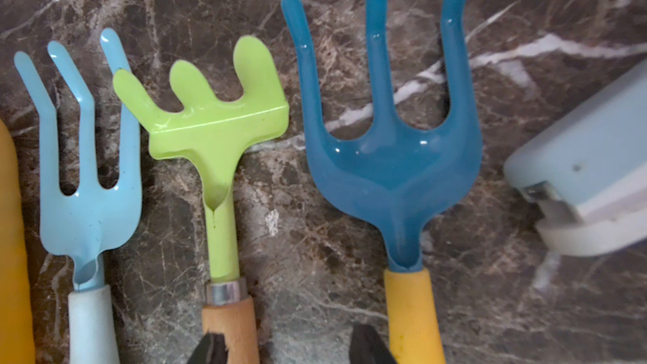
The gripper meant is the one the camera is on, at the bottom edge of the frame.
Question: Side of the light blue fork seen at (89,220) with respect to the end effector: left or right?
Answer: left

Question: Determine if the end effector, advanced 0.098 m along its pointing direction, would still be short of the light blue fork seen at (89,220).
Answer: no

